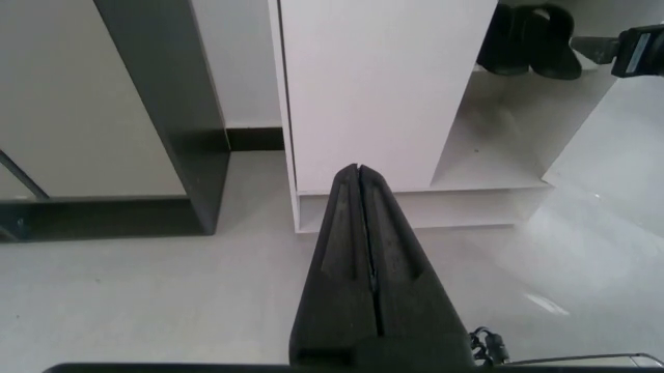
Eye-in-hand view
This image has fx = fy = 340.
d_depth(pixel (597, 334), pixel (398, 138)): 7.6 centimetres
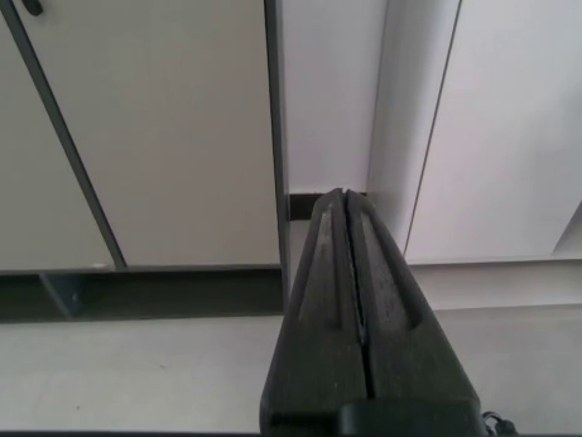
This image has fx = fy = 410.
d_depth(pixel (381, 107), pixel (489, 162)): 15.8 centimetres
